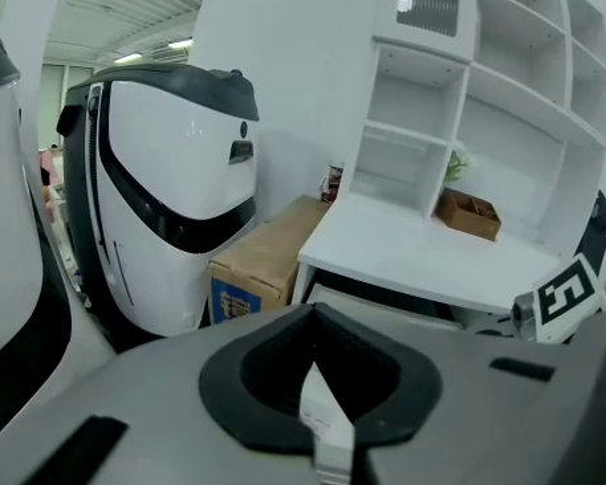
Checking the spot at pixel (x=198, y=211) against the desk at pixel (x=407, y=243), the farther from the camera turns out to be the spot at pixel (x=198, y=211).
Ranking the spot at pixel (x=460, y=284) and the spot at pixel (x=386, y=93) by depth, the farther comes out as the spot at pixel (x=386, y=93).
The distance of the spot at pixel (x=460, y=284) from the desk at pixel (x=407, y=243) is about 5.6 inches.
